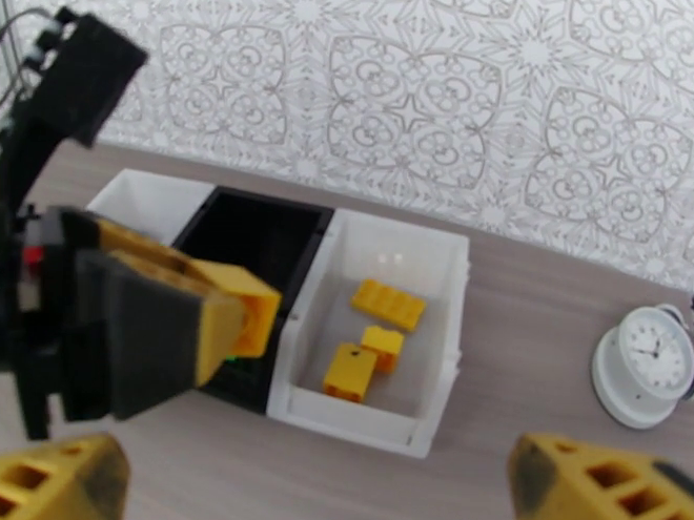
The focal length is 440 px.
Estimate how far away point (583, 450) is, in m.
0.073
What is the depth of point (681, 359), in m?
0.292
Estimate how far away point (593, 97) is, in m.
0.362
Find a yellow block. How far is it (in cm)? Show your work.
Pixel: (384, 341)
Edge pixels: (362, 343), (398, 354)
Size in pixels = sqrt((398 - 362)**2 + (354 - 343)**2) = 38 px
Actual size ~ 3.0 cm
Distance from the camera = focal length * actual size / size in pixels = 440 * 3.0 / 38 = 34.7 cm
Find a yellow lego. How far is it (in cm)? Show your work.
Pixel: (378, 299)
Edge pixels: (357, 290), (418, 316)
Size in pixels = sqrt((418 - 357)**2 + (316 - 290)**2) = 66 px
Actual size ~ 6.1 cm
Distance from the camera = focal length * actual size / size in pixels = 440 * 6.1 / 66 = 40.7 cm
